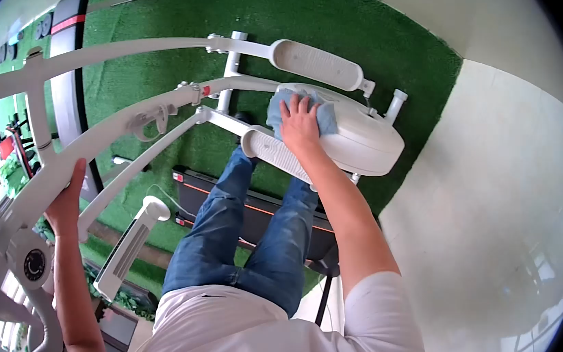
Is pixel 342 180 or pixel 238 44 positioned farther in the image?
pixel 238 44

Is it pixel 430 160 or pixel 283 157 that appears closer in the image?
pixel 283 157

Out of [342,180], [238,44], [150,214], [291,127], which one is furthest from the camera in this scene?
[150,214]

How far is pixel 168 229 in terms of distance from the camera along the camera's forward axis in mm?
1608

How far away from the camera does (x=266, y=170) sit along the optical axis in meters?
1.213

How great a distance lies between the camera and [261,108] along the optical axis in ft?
3.245

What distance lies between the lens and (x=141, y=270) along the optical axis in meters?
1.466

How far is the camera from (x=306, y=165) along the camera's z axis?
476 millimetres

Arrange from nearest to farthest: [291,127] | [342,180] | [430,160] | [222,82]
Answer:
[342,180]
[291,127]
[222,82]
[430,160]

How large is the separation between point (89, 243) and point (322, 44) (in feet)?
8.369

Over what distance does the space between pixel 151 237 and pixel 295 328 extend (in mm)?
2029

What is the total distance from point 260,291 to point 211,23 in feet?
3.565

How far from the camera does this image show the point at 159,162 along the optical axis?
1.205 meters

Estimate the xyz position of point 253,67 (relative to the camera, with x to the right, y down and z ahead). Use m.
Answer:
(-0.124, -0.500, 0.878)

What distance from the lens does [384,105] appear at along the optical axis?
907mm

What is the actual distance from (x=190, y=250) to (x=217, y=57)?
0.826m

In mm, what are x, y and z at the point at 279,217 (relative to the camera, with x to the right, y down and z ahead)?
(-5, 140, 707)

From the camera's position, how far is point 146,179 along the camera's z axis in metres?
1.288

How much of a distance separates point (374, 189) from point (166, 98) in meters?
1.247

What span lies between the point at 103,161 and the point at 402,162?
2.113 m

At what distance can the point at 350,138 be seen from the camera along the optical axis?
512 mm

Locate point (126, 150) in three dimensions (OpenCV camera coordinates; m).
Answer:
(-1.068, -0.185, 1.169)
